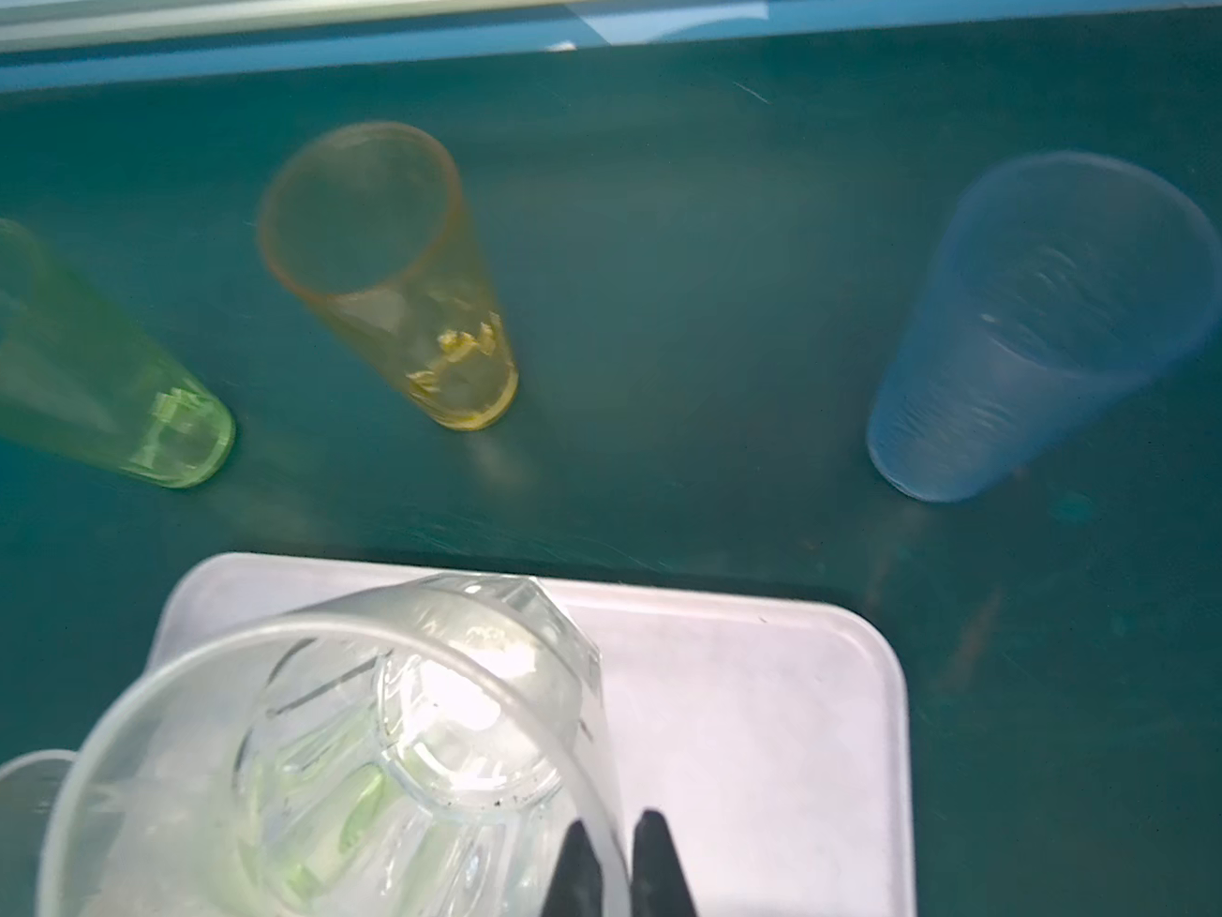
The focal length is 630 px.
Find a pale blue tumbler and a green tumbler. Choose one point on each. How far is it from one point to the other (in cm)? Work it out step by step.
Pale blue tumbler: pixel (993, 396), depth: about 22.0 cm
Green tumbler: pixel (25, 356), depth: about 26.6 cm
Gap in the image plane: about 38.0 cm
Depth gap = 26.6 - 22.0 = 4.6 cm
Straight-line distance = sqrt(gap in the image plane^2 + depth gap^2) = sqrt(38.0^2 + 4.6^2) = 38.3 cm
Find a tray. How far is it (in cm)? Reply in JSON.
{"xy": [756, 704], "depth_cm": 30.6}
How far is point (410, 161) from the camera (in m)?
0.27
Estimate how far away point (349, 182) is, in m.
0.27
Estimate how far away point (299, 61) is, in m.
0.49
